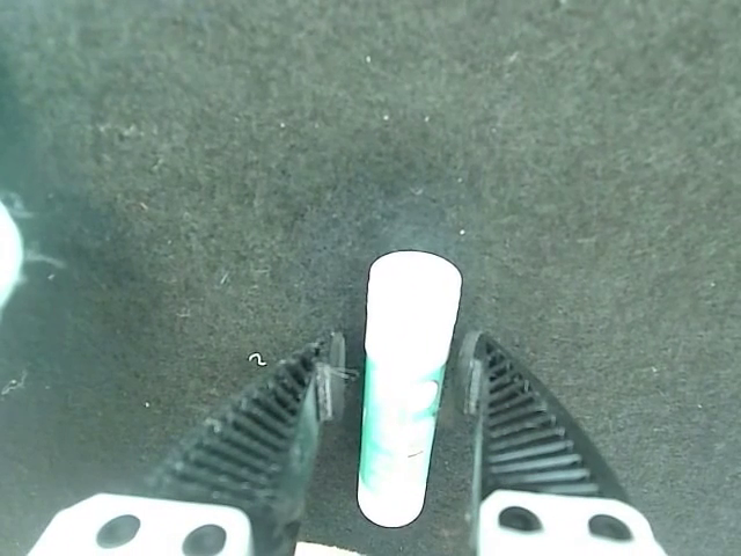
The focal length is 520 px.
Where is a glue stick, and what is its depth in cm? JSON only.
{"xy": [412, 284], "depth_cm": 12.0}
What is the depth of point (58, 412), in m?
0.175
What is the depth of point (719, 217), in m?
0.125
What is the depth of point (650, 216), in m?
0.126
